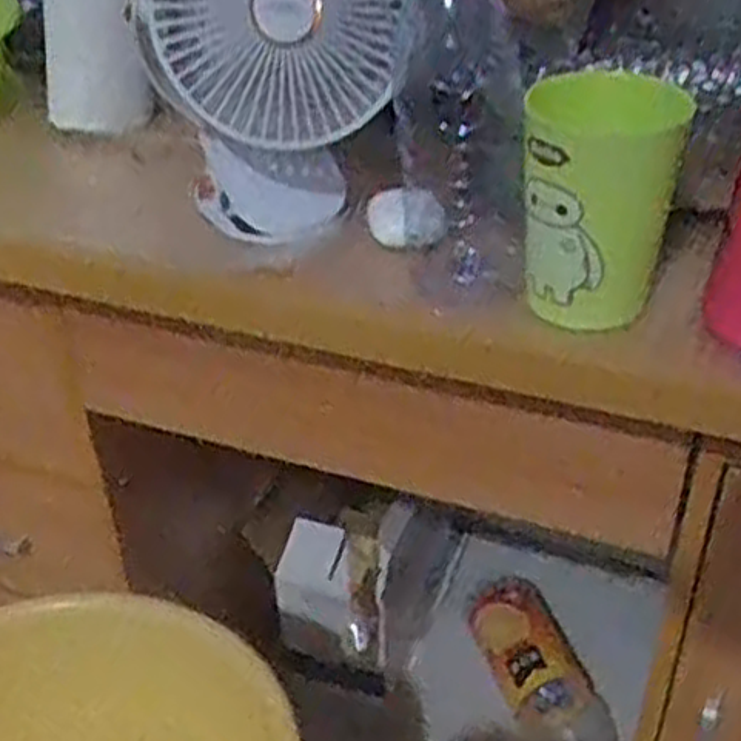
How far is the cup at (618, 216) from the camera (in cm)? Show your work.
Endpoints: (612, 69), (594, 332)
True span ≈ 14.1 cm
Apparent span = sqrt((612 - 594)^2 + (332 - 69)^2) = 264 px
Focal length ≈ 1070 px
Depth = focal length * true span / apparent span = 1070 * 14.1 / 264 = 57.1 cm
